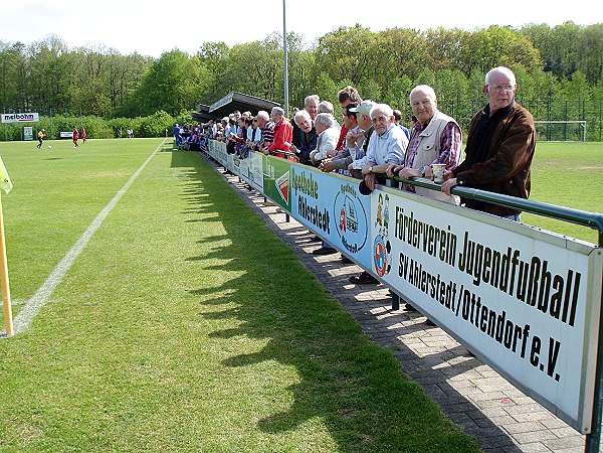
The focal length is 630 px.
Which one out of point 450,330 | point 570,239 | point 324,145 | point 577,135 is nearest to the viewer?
point 570,239

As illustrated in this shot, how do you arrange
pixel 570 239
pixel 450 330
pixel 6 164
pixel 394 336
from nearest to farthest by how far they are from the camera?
pixel 570 239 → pixel 450 330 → pixel 394 336 → pixel 6 164

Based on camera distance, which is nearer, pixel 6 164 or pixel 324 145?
pixel 324 145

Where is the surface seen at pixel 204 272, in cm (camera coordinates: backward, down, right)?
(-801, 58, -122)

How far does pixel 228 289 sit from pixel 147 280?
118 centimetres

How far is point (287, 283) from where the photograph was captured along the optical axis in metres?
7.35

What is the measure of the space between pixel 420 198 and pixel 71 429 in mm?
2928

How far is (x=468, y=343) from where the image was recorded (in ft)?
13.9

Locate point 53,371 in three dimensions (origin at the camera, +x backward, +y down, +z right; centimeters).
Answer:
(-485, 111, -189)

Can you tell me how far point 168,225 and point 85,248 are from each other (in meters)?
2.24

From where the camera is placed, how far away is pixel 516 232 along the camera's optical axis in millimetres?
3527

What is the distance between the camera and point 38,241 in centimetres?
1039

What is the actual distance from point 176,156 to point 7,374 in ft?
108

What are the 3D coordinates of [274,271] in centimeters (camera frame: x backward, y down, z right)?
(-794, 56, -33)

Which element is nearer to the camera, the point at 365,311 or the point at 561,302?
the point at 561,302

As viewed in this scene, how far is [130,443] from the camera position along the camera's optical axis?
374 cm

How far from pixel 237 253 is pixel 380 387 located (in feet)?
16.3

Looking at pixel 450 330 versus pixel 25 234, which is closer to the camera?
pixel 450 330

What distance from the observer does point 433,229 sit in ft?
15.4

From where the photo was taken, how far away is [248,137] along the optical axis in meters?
17.2

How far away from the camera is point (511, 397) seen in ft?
14.1

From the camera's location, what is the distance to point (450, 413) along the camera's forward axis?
4.05 meters

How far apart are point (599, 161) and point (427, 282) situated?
1017 inches
